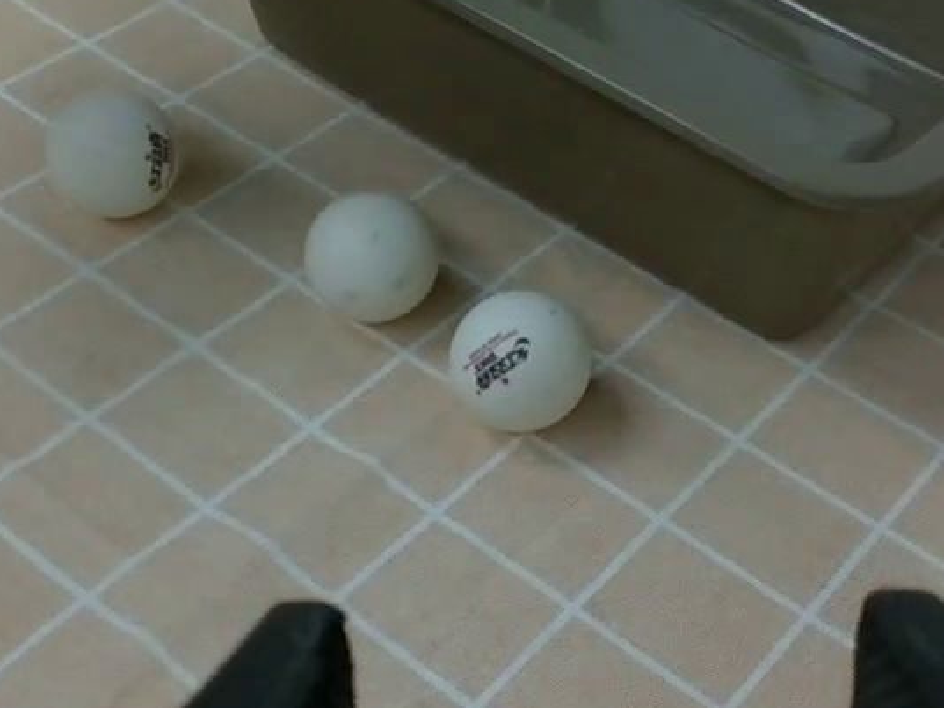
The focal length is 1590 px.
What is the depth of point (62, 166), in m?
0.504
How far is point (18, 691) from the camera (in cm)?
39.0
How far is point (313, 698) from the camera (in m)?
0.100
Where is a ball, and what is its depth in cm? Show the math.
Pixel: (517, 338)
Edges: (470, 310), (570, 410)
Apparent size = sqrt((570 - 470)^2 + (410 - 310)^2) = 141 px
Physical size: about 4.0 cm
Depth = focal length * physical size / apparent size = 1590 * 4.0 / 141 = 45.1 cm
